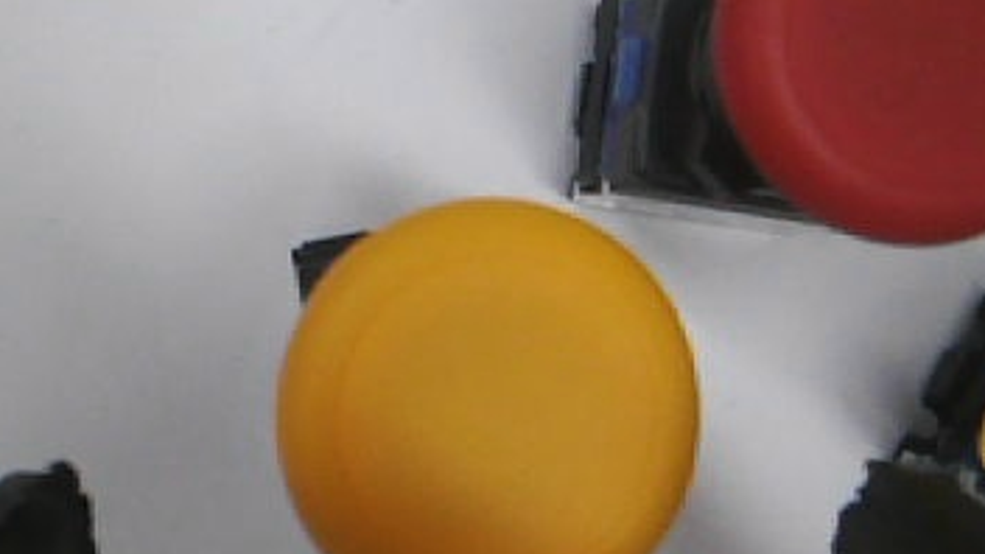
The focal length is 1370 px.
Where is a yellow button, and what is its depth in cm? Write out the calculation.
Pixel: (488, 379)
Endpoints: (281, 414), (695, 414)
Size in pixels = 695 - 281 = 414 px
True size ~ 3.7 cm
Depth = focal length * true size / size in pixels = 1370 * 3.7 / 414 = 12.2 cm
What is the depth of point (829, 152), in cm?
12.5
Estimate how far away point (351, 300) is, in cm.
12.0
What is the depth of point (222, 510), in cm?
19.1
